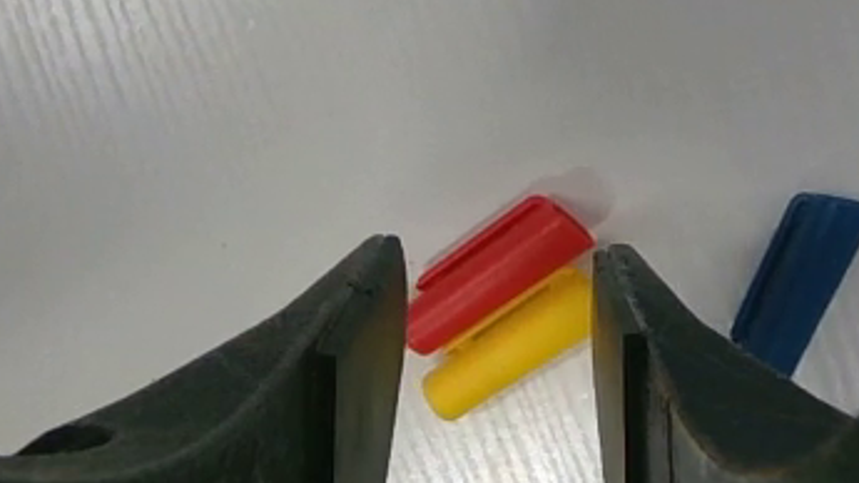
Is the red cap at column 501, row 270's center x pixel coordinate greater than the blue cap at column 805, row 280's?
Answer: no
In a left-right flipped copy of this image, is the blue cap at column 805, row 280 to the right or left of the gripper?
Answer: left
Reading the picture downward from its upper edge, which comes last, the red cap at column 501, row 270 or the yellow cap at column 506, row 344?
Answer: the yellow cap
